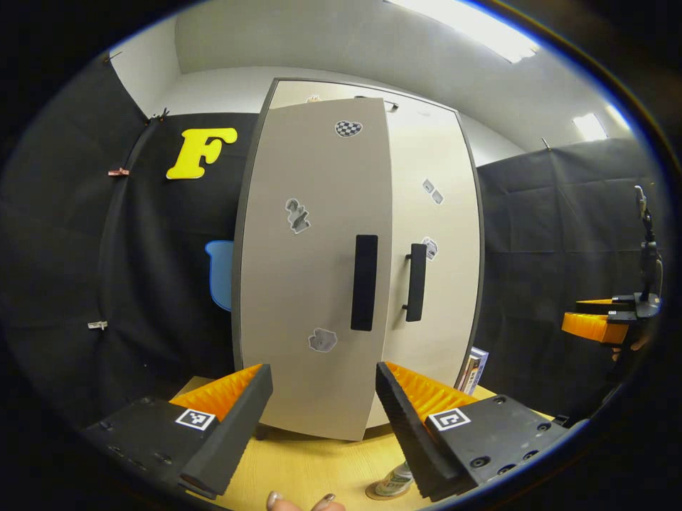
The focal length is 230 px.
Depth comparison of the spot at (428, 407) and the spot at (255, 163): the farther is the spot at (255, 163).
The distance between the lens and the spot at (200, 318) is 80 cm.
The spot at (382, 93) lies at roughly 46 cm from the camera.
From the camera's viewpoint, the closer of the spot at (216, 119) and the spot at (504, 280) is the spot at (216, 119).
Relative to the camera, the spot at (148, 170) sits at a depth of 67 cm.
